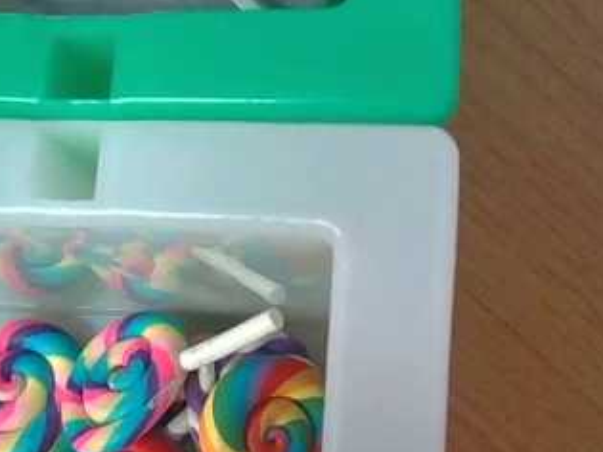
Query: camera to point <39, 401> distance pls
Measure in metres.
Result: 0.135 m.
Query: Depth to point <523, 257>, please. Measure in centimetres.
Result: Roughly 13.9 cm from the viewpoint.
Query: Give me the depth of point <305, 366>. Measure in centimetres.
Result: The camera is 12.2 cm from point <305, 366>.
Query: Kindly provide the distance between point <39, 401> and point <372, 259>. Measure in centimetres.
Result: Approximately 8.4 cm.
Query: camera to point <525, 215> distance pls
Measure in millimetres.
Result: The depth is 141 mm.
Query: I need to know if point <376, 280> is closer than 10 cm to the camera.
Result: yes
